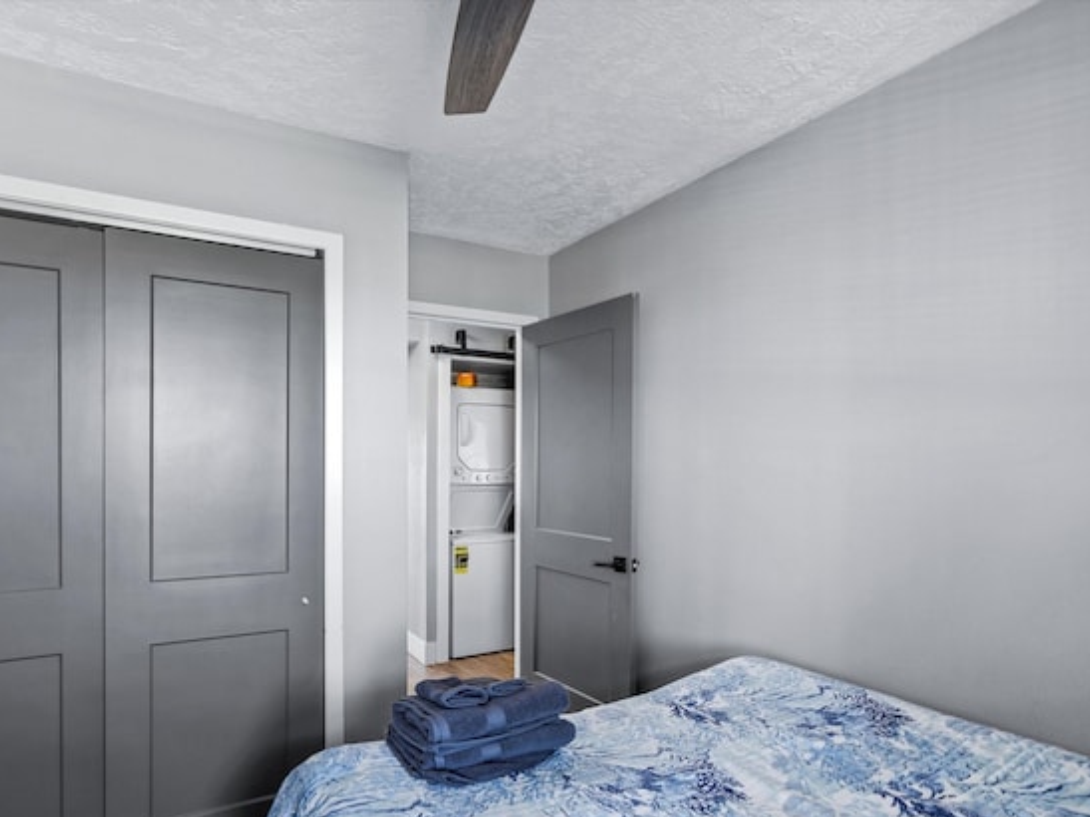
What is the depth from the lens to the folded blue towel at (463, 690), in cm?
167.5
